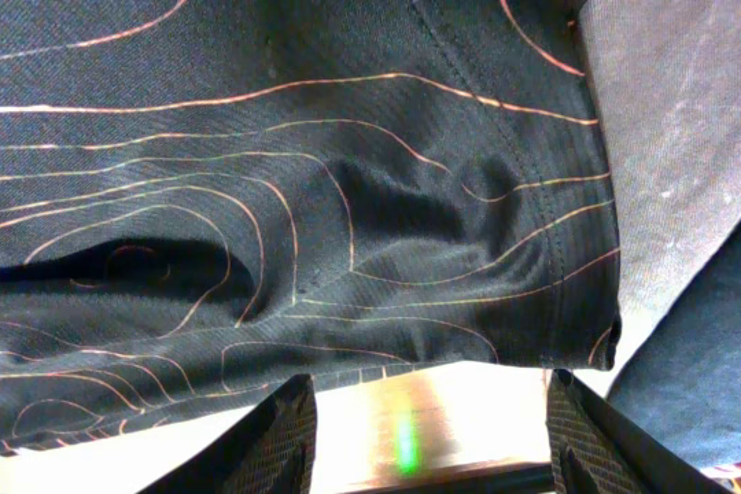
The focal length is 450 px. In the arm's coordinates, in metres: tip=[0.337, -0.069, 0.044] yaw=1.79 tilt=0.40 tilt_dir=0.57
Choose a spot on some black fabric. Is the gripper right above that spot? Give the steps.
Black fabric: at (302, 190)
Where the gripper would land: (406, 257)
Offset right in the picture ≈ -0.025 m
Offset up in the picture ≈ 0.021 m
Picture right, in the arm's axes = (cos(yaw), sin(yaw)) = (cos(1.79), sin(1.79)) = (-0.217, 0.976)
Picture up, in the arm's axes = (-sin(yaw), cos(yaw)) = (-0.976, -0.217)
Move = offset right × picture right + offset up × picture up = -0.025 × (-0.217, 0.976) + 0.021 × (-0.976, -0.217) = (-0.015, -0.029) m
New position = tip + move = (0.337, -0.069) + (-0.015, -0.029) = (0.322, -0.098) m
Distance to move = √((-0.015)² + (-0.029)²) = 0.033 m
Lined up (within 0.02 m)? 0.033 ≥ 0.02, so no
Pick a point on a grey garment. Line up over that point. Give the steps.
Grey garment: at (723, 76)
Where the gripper would land: (406, 257)
Offset right in the picture ≈ 0.069 m
Offset up in the picture ≈ 0.050 m
Picture right, in the arm's axes = (cos(yaw), sin(yaw)) = (cos(1.79), sin(1.79)) = (-0.217, 0.976)
Picture up, in the arm's axes = (-sin(yaw), cos(yaw)) = (-0.976, -0.217)
Move = offset right × picture right + offset up × picture up = 0.069 × (-0.217, 0.976) + 0.050 × (-0.976, -0.217) = (-0.064, 0.056) m
New position = tip + move = (0.337, -0.069) + (-0.064, 0.056) = (0.273, -0.013) m
Distance to move = √((-0.064)² + 0.056²) = 0.085 m
Lined up before the move (within 0.02 m)? 0.085 ≥ 0.02, so no
